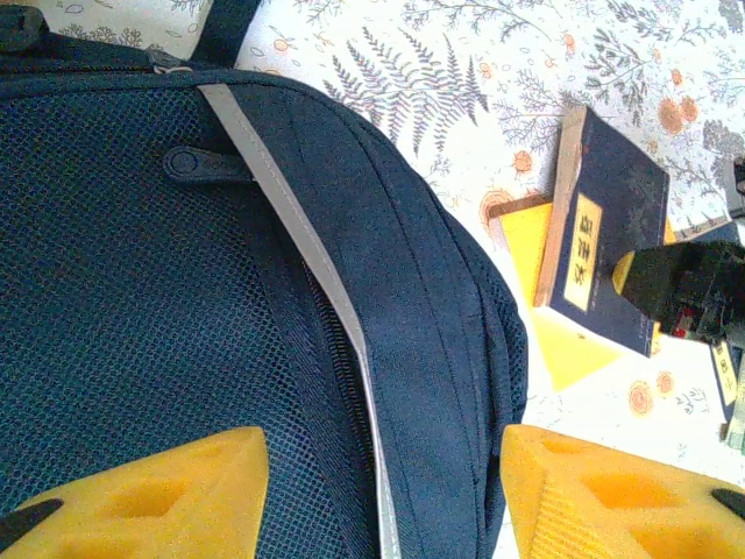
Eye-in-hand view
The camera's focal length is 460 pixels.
How far do the fingertips need to slide left or right to match up with the yellow title label located at 577,285 (meters)? A rough figure will do. Digits only. Count right as positive. Answer: +0.15
How far do the fingertips need to slide left or right to match up with the dark blue book located at 609,212 (meters)? A rough figure will do. Digits only. Positive means right. Answer: +0.19
I want to know how far the yellow title label located at 577,285 is from the camera. Measure in meters. A rough figure will do. Digits only. Answer: 0.35
